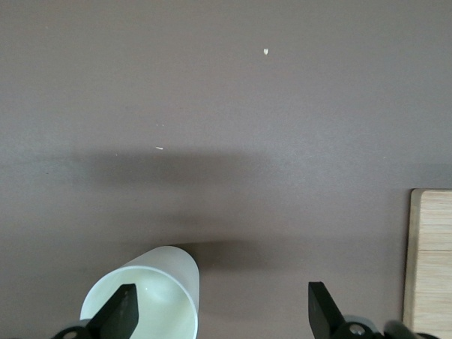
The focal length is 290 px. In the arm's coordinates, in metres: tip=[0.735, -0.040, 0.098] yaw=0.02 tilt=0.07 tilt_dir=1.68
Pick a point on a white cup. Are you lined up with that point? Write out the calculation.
White cup: at (154, 333)
Spot straight below the gripper: (229, 241)
Offset right in the picture ≈ -0.059 m
Offset up in the picture ≈ -0.064 m
Picture right, in the arm's axes = (cos(yaw), sin(yaw)) = (cos(0.02), sin(0.02)) = (1.000, 0.020)
Picture up, in the arm's axes = (-sin(yaw), cos(yaw)) = (-0.020, 1.000)
Move = offset right × picture right + offset up × picture up = -0.059 × (1.000, 0.020) + (-0.064) × (-0.020, 1.000) = (-0.058, -0.065) m
Goal = tip + move = (0.735, -0.040) + (-0.058, -0.065) = (0.677, -0.105) m
Distance to move = √((-0.058)² + (-0.065)²) = 0.087 m
Lined up (within 0.02 m)? 0.087 ≥ 0.02, so no
